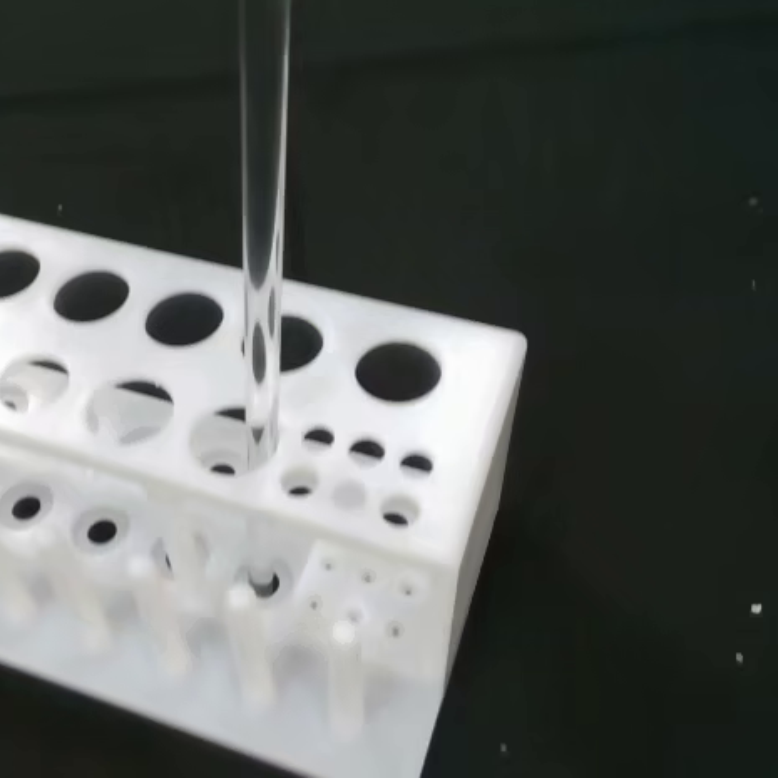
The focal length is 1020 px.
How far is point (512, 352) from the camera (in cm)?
25.8
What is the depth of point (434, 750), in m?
0.288
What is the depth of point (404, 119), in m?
0.450
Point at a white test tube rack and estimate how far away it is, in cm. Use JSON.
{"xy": [462, 479], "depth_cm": 23.7}
